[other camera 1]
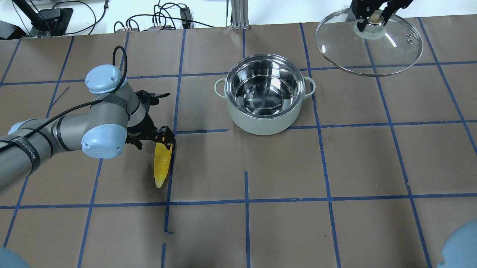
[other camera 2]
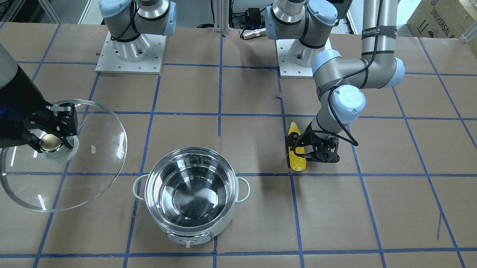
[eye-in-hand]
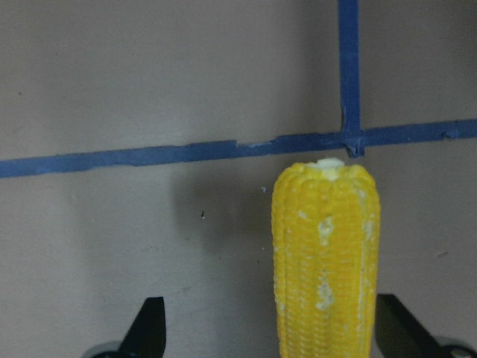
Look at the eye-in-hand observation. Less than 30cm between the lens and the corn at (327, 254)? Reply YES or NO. YES
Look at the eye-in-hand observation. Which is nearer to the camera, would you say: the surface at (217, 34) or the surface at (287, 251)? surface at (287, 251)
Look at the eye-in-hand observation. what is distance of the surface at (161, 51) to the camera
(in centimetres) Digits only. 15.9
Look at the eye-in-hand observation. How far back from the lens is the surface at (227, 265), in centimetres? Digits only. 18.8
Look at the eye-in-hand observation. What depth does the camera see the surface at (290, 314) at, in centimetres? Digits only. 14.1
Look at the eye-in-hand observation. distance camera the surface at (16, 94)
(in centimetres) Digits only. 16.3
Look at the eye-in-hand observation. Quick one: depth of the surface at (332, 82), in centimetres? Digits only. 16.4
